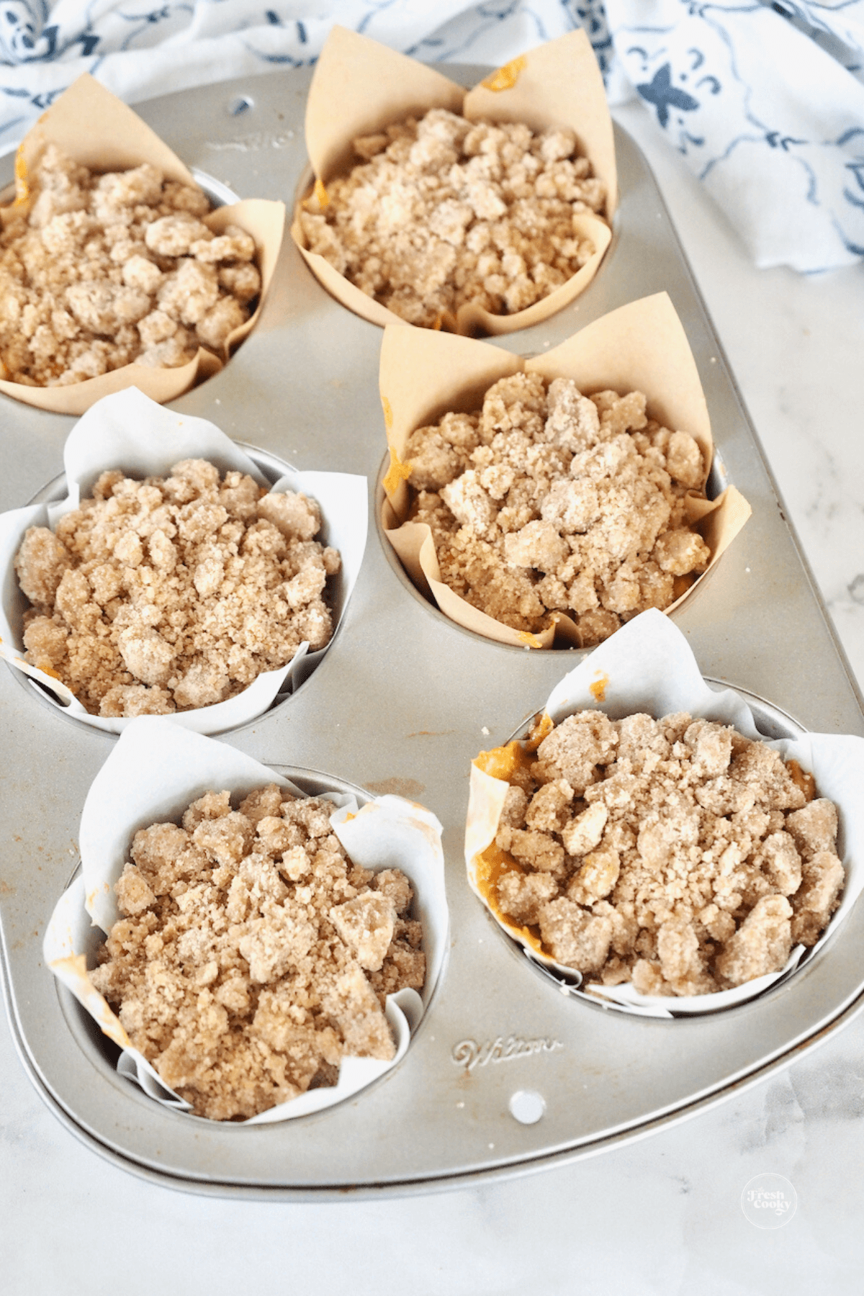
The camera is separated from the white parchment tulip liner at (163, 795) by 43 cm.
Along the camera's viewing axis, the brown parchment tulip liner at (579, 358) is 47 cm out.
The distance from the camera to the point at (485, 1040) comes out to 41 cm.
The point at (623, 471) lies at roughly 45 cm from the camera.
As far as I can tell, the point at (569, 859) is 42 cm from the camera.
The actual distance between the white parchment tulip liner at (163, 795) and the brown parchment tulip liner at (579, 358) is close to 16 cm.
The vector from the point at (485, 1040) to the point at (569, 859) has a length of 5 cm.
